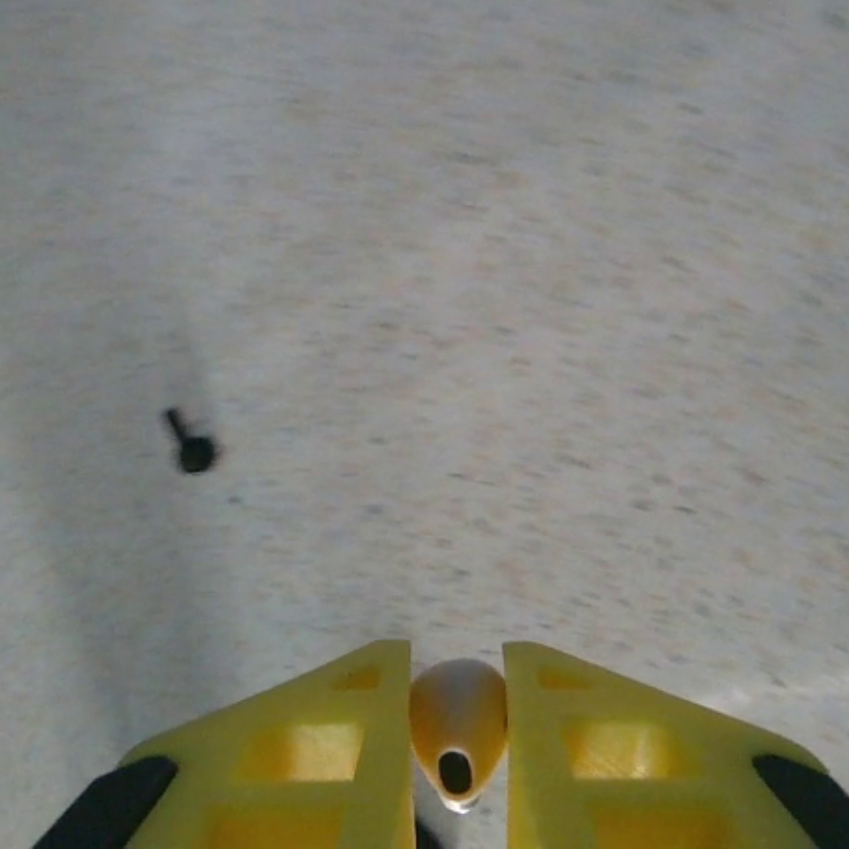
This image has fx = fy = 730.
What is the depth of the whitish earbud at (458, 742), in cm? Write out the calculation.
Actual span ≈ 1.7 cm
Edge pixels: (458, 659), (458, 812)
Span in pixels = 812 - 659 = 153 px
Distance = focal length × actual span / span in pixels = 730 × 1.7 / 153 = 8.1 cm
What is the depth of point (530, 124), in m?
0.203
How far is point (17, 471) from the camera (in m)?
0.383
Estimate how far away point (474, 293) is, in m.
0.223
